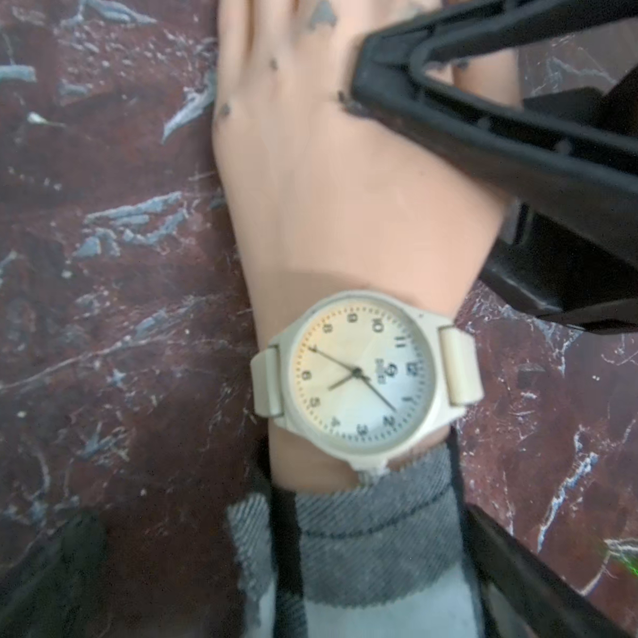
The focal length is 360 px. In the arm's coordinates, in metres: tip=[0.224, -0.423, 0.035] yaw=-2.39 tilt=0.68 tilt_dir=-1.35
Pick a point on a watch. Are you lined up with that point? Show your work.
Watch: pixel (368, 375)
Where the gripper would land if it went straight down: (250, 493)
Gap right in the image ≈ 0.011 m
Gap up in the image ≈ 0.036 m
Image right, in the arm's axes = (cos(yaw), sin(yaw)) = (cos(-2.39), sin(-2.39)) = (-0.731, -0.683)
Image up, in the arm's axes = (-sin(yaw), cos(yaw)) = (0.683, -0.731)
Move = gap right × image right + gap up × image up = 0.011 × (-0.731, -0.683) + 0.036 × (0.683, -0.731) = (0.017, -0.034) m
Target = tip + move = (0.224, -0.423) + (0.017, -0.034) = (0.241, -0.457) m
Distance to move = √(0.017² + (-0.034)²) = 0.038 m
Lined up (within 0.02 m)? 0.038 ≥ 0.02, so no
